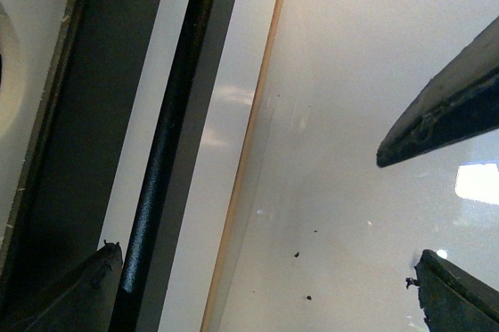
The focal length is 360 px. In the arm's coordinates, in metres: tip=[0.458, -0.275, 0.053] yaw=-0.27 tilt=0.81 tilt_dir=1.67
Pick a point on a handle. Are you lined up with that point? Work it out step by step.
Handle: at (159, 183)
Spot straight below the gripper: (320, 265)
Offset right in the picture ≈ -0.018 m
Offset up in the picture ≈ 0.017 m
Picture right, in the arm's axes = (cos(yaw), sin(yaw)) = (cos(-0.27), sin(-0.27)) = (0.964, -0.267)
Picture up, in the arm's axes = (-sin(yaw), cos(yaw)) = (0.267, 0.964)
Move = offset right × picture right + offset up × picture up = -0.018 × (0.964, -0.267) + 0.017 × (0.267, 0.964) = (-0.013, 0.021) m
New position = tip + move = (0.458, -0.275) + (-0.013, 0.021) = (0.445, -0.254) m
Length of the move = √((-0.013)² + 0.021²) = 0.025 m
Lined up (within 0.02 m)? 0.025 ≥ 0.02, so no
